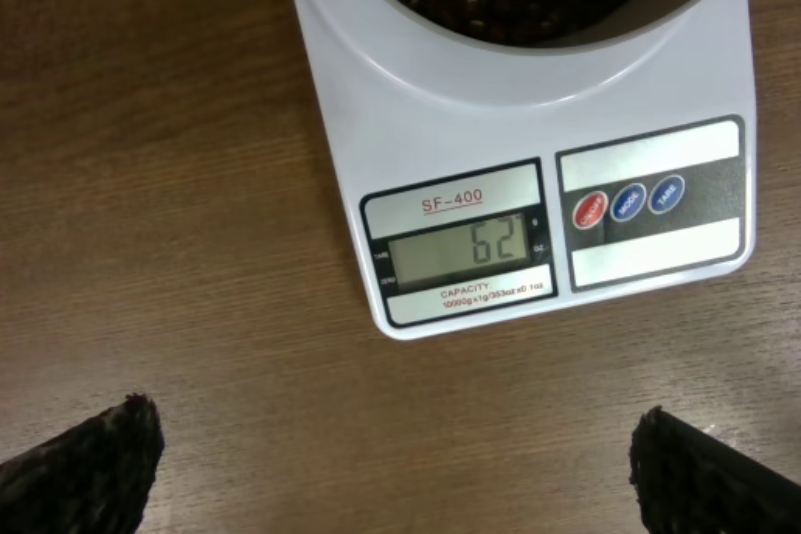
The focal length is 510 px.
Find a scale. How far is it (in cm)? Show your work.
Location: (545, 163)
Edges: (334, 158), (754, 128)
Size in pixels = √((754 − 334)² + (158 − 128)²) = 421 px
Actual size ≈ 15.2 cm
Distance = focal length × actual size / size in pixels = 510 × 15.2 / 421 = 18.4 cm
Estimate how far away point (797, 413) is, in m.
0.223
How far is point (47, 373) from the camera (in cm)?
22.8
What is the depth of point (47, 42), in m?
0.201
